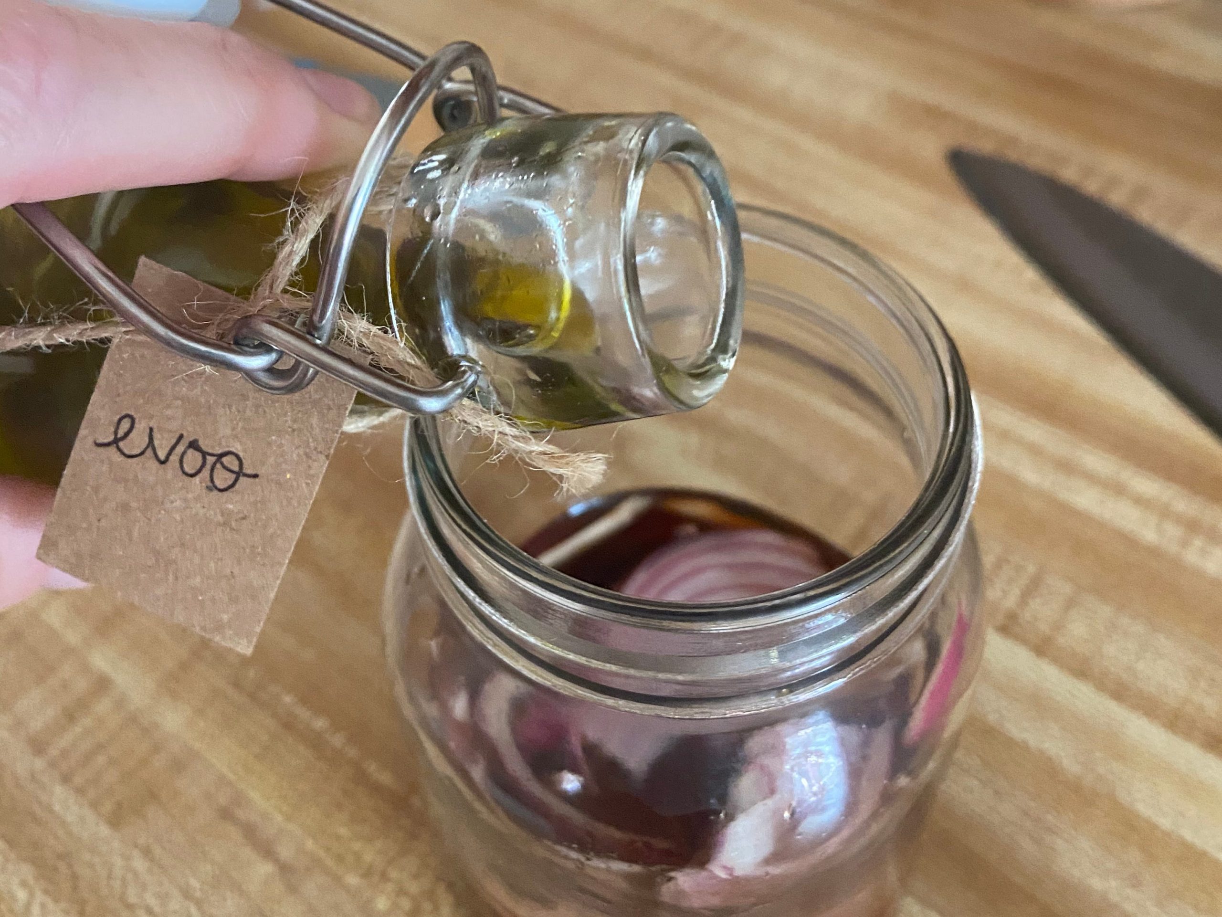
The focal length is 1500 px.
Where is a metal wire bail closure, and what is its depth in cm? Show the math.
Location: (345, 243)
Edge pixels: (297, 390), (455, 42)
Apparent size = √((455 - 297)² + (390 - 42)²) = 382 px
True size ≈ 4.2 cm
Depth = focal length · true size / apparent size = 1500 · 4.2 / 382 = 16.5 cm
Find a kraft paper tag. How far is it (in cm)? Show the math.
Location: (192, 477)
Edge pixels: (181, 620), (203, 286)
Apparent size = √((203 - 181)² + (620 - 286)²) = 335 px
True size ≈ 4.2 cm
Depth = focal length · true size / apparent size = 1500 · 4.2 / 335 = 18.8 cm
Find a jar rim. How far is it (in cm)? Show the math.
Location: (817, 591)
Edge pixels: (500, 566), (969, 400)
Apparent size = √((969 - 500)² + (566 - 400)²) = 498 px
True size ≈ 6.0 cm
Depth = focal length · true size / apparent size = 1500 · 6.0 / 498 = 18.1 cm
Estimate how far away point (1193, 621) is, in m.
0.26
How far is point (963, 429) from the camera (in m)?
0.19
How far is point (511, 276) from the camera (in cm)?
16.9
